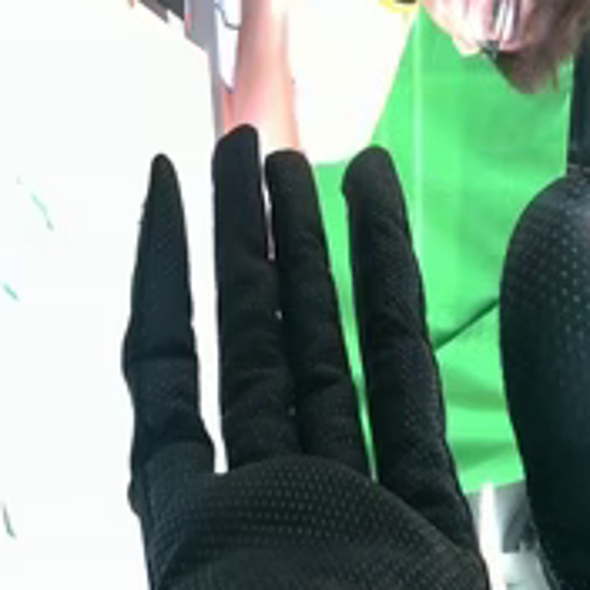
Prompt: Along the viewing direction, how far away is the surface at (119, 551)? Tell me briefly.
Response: 22.2 cm from the camera.

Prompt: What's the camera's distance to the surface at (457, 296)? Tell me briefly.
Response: About 150.3 cm.

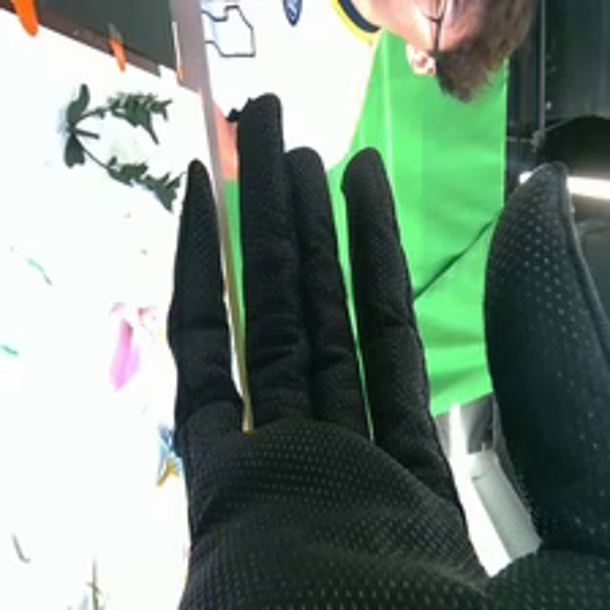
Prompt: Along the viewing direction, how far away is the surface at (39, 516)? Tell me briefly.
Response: 14.6 cm from the camera.

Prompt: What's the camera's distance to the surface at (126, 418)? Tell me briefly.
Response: About 21.3 cm.

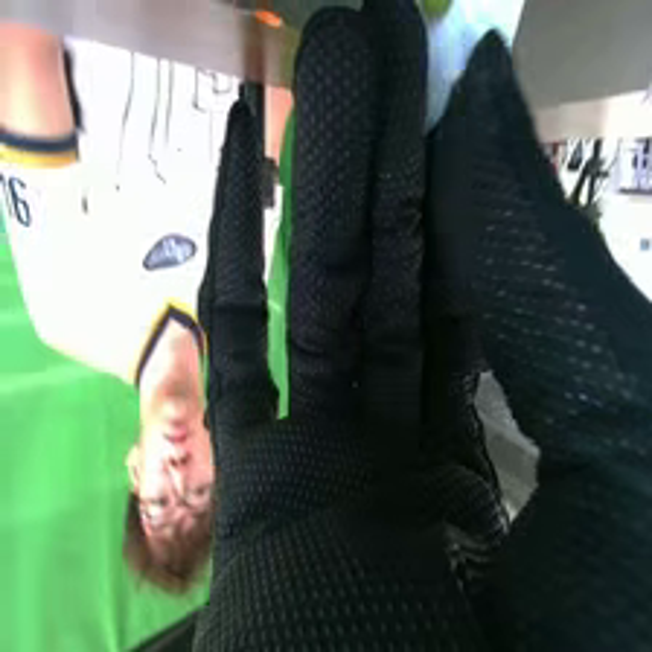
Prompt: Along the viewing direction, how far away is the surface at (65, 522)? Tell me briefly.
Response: 112.0 cm from the camera.

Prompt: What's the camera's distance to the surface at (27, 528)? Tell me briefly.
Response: About 105.2 cm.

